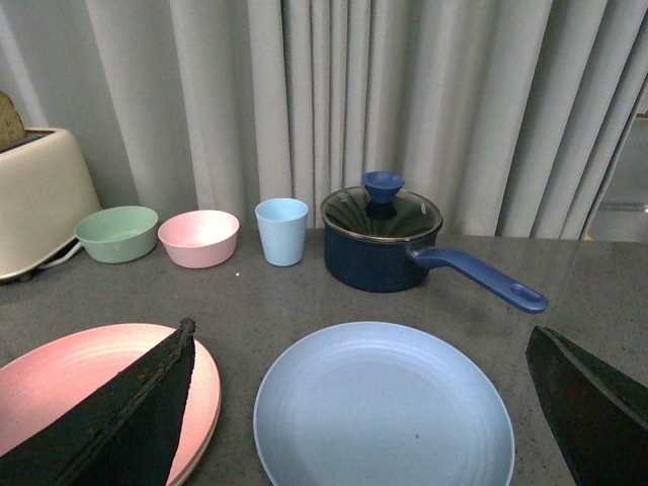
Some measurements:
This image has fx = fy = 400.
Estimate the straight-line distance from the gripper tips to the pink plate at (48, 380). 16.7 in away.
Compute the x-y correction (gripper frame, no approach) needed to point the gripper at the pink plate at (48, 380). You'd move 11.2 in to the left and 9.6 in down.
